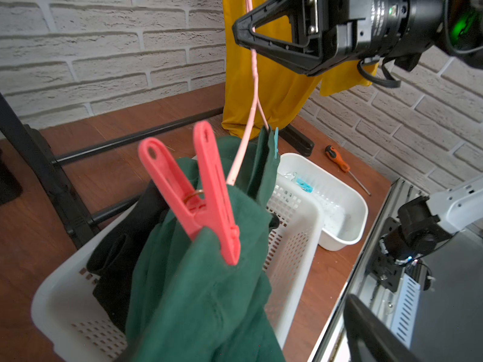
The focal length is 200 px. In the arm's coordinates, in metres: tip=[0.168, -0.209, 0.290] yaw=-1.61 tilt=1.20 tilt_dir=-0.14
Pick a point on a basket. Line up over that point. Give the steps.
Basket: at (68, 314)
Where the gripper would land: (218, 352)
Error right in the image ≈ -0.173 m
Error up in the image ≈ 0.022 m
Image right, in the arm's axes = (cos(yaw), sin(yaw)) = (cos(-1.61), sin(-1.61)) = (-0.039, -0.999)
Image up, in the arm's axes = (-sin(yaw), cos(yaw)) = (0.999, -0.039)
Move = error right × image right + error up × image up = -0.173 × (-0.039, -0.999) + 0.022 × (0.999, -0.039) = (0.029, 0.172) m
Goal = tip + move = (0.168, -0.209) + (0.029, 0.172) = (0.197, -0.037) m
Length of the move = √(0.029² + 0.172²) = 0.174 m
Lined up before moving (within 0.02 m)? 0.174 ≥ 0.02, so no
